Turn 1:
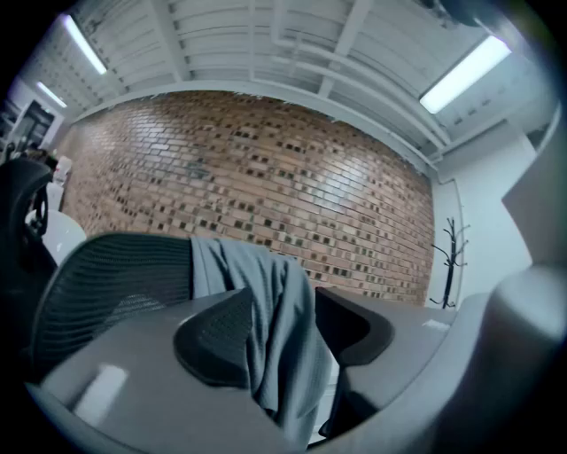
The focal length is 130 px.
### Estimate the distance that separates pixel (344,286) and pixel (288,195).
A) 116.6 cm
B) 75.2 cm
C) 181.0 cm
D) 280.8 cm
B

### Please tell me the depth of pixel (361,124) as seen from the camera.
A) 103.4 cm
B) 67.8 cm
A

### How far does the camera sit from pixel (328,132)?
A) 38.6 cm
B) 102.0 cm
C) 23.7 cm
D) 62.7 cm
B

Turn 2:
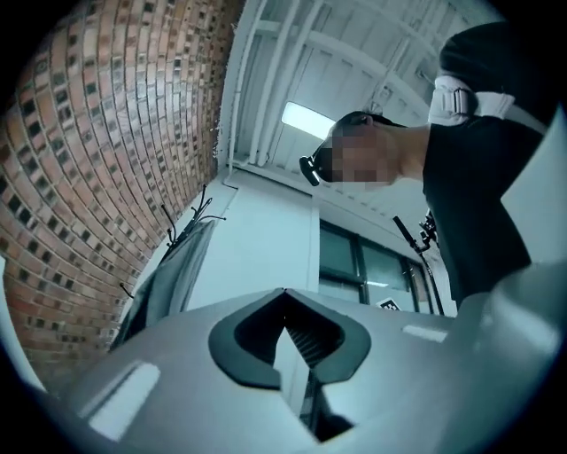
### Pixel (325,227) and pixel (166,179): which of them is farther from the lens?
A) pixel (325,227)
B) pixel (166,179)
A

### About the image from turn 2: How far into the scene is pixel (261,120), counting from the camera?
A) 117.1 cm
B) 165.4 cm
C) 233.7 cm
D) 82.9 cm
A

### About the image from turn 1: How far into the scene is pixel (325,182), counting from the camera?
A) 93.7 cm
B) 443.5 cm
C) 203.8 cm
A

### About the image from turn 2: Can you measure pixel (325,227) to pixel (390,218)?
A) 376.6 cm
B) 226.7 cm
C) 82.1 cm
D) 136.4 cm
D

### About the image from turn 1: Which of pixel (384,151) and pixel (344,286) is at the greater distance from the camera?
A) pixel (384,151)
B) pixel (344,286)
A

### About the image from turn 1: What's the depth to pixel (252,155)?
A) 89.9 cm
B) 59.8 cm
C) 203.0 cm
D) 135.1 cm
A

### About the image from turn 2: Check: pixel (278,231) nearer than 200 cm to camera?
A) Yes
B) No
A

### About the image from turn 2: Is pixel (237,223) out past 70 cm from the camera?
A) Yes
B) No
A

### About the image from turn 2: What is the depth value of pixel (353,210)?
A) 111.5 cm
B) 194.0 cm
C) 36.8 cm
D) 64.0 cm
B

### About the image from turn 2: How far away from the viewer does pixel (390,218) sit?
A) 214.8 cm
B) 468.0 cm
A

